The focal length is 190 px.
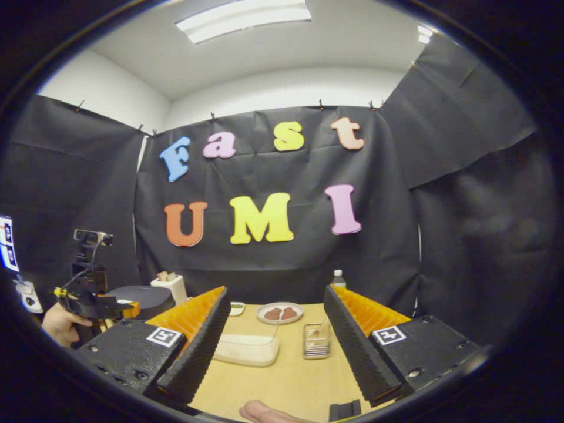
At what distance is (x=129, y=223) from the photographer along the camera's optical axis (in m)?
1.02

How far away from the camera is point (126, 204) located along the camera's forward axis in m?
1.01

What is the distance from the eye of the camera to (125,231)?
97.7 cm

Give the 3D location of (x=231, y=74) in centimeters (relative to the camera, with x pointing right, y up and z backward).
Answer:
(-66.4, 214.1, -187.8)

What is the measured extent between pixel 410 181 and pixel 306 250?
31.43 inches

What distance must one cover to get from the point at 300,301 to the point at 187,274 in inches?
28.12

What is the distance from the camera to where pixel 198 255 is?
1.05 meters

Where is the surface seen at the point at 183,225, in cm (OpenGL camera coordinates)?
(-63.2, -9.9, -109.8)

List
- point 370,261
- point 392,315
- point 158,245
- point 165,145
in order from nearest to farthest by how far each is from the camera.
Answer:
point 392,315 → point 370,261 → point 158,245 → point 165,145

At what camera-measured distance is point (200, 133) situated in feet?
4.03

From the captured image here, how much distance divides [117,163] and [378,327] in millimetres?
1615

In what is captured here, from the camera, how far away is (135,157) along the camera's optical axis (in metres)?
1.11

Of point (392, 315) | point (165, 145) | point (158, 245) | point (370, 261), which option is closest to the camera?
point (392, 315)

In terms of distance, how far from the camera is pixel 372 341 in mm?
65

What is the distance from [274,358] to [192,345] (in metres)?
0.47

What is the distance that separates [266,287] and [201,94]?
2.68m

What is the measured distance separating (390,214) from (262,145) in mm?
936

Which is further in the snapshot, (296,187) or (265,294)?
(296,187)

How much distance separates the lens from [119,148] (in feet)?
3.15

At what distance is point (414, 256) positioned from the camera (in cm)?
89.7

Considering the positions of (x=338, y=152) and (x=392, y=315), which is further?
(x=338, y=152)

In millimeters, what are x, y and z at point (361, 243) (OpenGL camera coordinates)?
(448, -202, -989)

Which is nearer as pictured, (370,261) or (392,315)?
(392,315)
